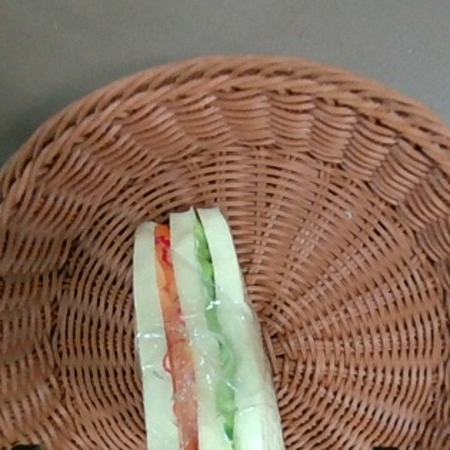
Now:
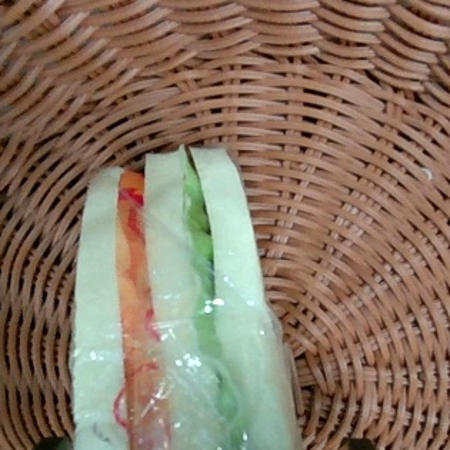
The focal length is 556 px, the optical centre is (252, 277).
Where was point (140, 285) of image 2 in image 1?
[172, 295]
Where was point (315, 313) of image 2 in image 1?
[281, 307]
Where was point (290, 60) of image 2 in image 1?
[257, 148]
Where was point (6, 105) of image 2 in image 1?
[81, 187]
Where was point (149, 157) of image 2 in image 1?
[171, 216]
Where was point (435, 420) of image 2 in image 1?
[363, 373]
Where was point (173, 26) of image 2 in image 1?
[183, 134]
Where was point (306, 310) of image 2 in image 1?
[276, 306]
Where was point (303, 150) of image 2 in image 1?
[268, 204]
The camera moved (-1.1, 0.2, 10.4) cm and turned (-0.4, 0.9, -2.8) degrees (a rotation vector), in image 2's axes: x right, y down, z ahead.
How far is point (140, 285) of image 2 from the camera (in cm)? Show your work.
Match in image 1: (172, 295)
Lens distortion: small
Corrected for the turn = (172, 295) rotated by (0.4, -0.9, 2.8) degrees = (162, 287)
Shift in x = 162 − 140 = 22 px
Pixels from centre = 162 − 252 = -90 px
Depth = (focal length × move right − pixels from centre × move ahead) ÷ shift = (556 × (-1.1) − (-90) × 10.4) ÷ 22 = (-611.6 − (-936)) ÷ 22 = 324.4 ÷ 22 = 14.7 cm
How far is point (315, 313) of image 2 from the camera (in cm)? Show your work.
Match in image 1: (281, 307)
Lens distortion: small
Corrected for the turn = (281, 307) rotated by (0.4, -0.9, 2.8) degrees = (271, 304)
Shift in x = 271 − 315 = -44 px
Pixels from centre = 271 − 252 = 19 px
Depth = (focal length × move right − pixels from centre × move ahead) ÷ shift = (556 × (-1.1) − 19 × 10.4) ÷ (-44) = (-611.6 − 197.6) ÷ (-44) = -809.2 ÷ (-44) = 18.4 cm
